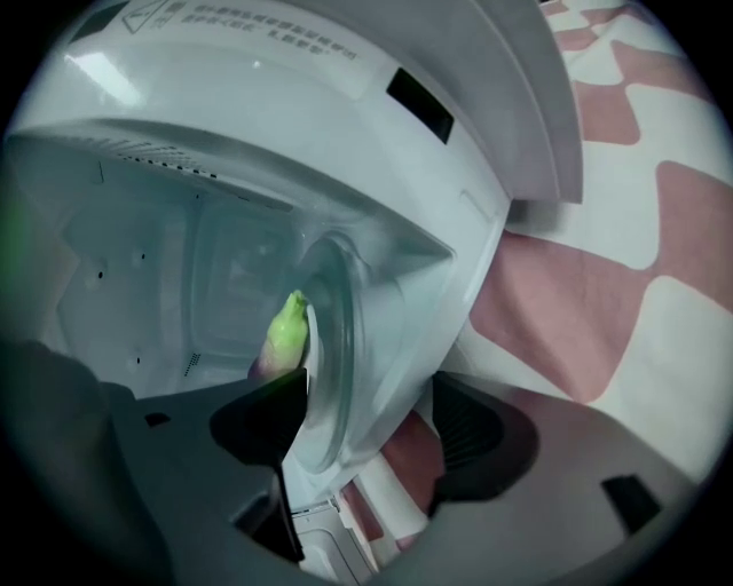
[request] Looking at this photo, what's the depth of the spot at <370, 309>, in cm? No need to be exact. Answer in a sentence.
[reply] The spot at <370, 309> appears at a camera distance of 10 cm.
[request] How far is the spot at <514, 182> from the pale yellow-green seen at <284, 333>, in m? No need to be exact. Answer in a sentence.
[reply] Measured in 3D, the distance from the spot at <514, 182> to the pale yellow-green seen at <284, 333> is 0.15 m.
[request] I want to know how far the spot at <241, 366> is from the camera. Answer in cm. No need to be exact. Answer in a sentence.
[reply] The distance from the camera to the spot at <241, 366> is 26 cm.
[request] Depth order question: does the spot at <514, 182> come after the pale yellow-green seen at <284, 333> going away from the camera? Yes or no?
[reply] no
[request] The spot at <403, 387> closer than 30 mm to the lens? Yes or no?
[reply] no
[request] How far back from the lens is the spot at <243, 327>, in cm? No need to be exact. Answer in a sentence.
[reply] Seen from the camera, the spot at <243, 327> lies at a depth of 27 cm.
